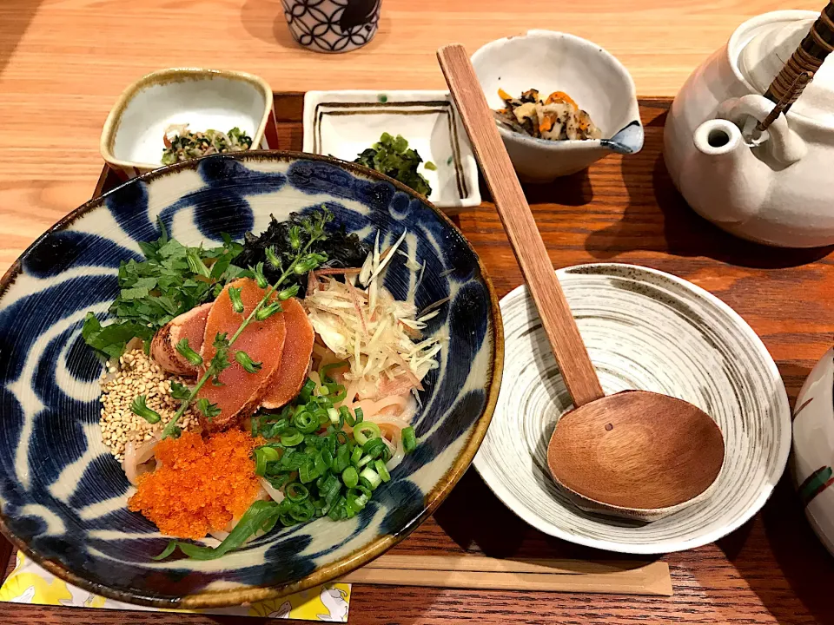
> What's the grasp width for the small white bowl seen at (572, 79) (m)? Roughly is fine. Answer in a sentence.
To fit around the small white bowl seen at (572, 79), the fingers should spread 0.08 meters.
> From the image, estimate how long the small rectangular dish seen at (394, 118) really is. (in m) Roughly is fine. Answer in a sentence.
A ruler laid along the small rectangular dish seen at (394, 118) would read about 0.10 meters.
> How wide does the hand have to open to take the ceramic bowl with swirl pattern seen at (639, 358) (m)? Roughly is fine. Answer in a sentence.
The ceramic bowl with swirl pattern seen at (639, 358) measures 0.12 meters across.
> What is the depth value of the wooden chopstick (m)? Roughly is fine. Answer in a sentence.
The estimated depth of the wooden chopstick from the camera is 0.26 meters.
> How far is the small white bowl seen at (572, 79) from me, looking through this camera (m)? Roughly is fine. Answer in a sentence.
As far as I can tell, the small white bowl seen at (572, 79) is 0.40 meters from the camera.
